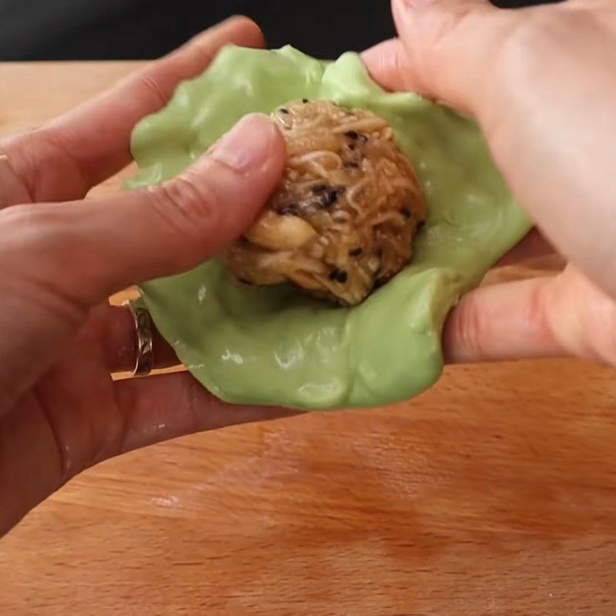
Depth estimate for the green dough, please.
Approx. 0.360 m

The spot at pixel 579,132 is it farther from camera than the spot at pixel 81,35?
No

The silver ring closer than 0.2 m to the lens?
No

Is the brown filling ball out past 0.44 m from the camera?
No

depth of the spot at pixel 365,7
Approx. 0.548 m

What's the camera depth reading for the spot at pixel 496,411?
Approx. 0.414 m

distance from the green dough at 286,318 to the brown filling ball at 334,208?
Approx. 0.031 m

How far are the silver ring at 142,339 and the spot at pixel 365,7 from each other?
Approx. 0.212 m

